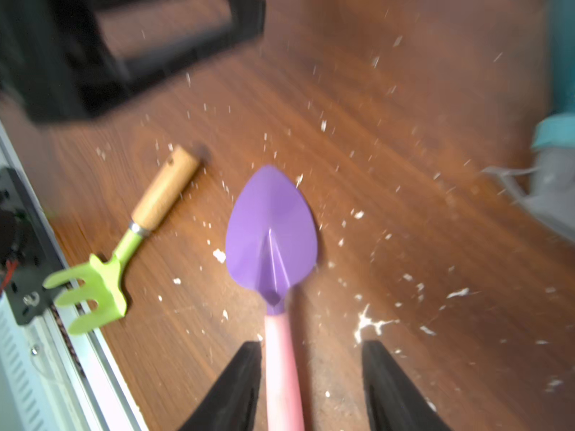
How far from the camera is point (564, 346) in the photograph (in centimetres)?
14.2

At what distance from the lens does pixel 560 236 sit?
0.502 ft

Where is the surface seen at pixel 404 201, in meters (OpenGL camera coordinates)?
(0.093, 0.010, -0.188)

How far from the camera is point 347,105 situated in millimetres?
219

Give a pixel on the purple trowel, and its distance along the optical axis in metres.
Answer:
(270, 231), 0.212 metres

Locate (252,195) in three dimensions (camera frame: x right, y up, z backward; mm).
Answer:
(-32, 17, -226)

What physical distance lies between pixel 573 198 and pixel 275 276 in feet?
0.668

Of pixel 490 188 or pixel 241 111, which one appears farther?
pixel 241 111

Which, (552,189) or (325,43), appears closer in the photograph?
(552,189)

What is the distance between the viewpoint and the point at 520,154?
0.169 m

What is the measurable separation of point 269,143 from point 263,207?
0.198 feet

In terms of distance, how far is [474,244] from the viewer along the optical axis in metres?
0.167

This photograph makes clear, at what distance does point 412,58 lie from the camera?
21.0 centimetres

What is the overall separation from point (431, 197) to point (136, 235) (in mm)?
269

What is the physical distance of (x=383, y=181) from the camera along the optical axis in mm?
195

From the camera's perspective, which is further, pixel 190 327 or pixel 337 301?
pixel 190 327

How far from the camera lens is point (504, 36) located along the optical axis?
0.623 ft

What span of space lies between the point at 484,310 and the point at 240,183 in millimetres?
214
